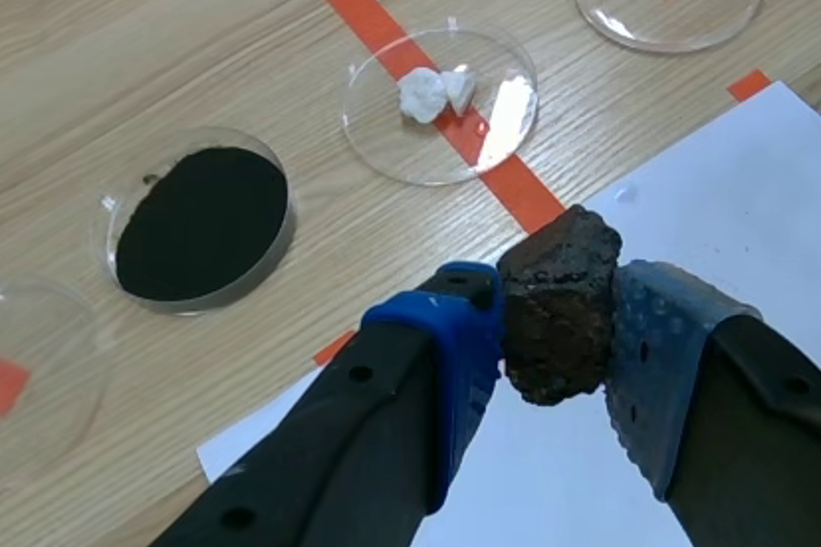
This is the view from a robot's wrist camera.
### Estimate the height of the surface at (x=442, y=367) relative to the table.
0.174 meters

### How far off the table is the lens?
0.286 meters

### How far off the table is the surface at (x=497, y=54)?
0.000 meters

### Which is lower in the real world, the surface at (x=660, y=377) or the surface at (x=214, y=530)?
The surface at (x=660, y=377)

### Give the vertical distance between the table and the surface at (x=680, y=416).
0.165 meters

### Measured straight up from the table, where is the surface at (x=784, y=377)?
0.185 meters

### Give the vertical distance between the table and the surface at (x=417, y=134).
0.000 meters

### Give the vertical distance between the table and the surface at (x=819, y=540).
0.190 meters

